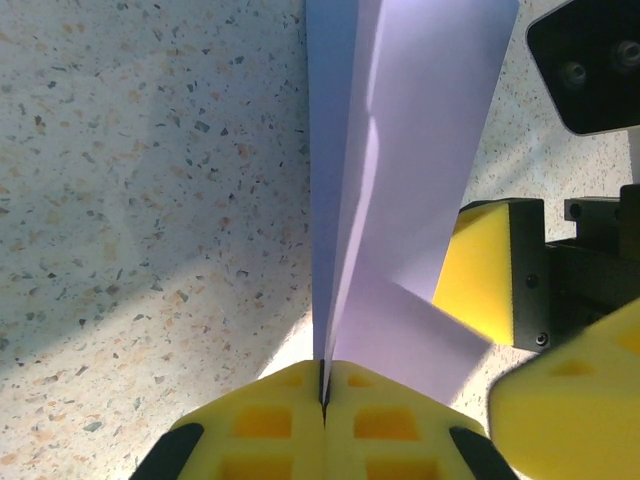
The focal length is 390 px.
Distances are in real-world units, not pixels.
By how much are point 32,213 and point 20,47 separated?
4.4 cm

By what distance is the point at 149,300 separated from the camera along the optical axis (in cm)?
12.2

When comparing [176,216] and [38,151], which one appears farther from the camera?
[176,216]

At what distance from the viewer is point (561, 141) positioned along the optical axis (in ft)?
0.895

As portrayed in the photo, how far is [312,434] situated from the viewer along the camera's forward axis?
0.060m

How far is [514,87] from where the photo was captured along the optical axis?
9.29 inches

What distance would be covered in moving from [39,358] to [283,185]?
0.304ft

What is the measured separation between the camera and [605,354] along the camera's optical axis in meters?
0.066

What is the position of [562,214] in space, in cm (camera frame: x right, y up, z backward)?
(17.4, 1.8, -27.7)

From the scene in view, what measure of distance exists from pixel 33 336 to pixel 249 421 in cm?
7.5

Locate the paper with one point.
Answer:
[400, 150]

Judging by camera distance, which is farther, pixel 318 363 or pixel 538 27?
pixel 538 27

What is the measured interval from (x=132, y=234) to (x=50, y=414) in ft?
0.180

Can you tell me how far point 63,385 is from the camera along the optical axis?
4.32 inches

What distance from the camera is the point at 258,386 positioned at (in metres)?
0.076

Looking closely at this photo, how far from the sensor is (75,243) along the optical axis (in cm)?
11.0

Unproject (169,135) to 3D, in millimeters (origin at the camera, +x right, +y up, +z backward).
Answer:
(-48, 33, -124)
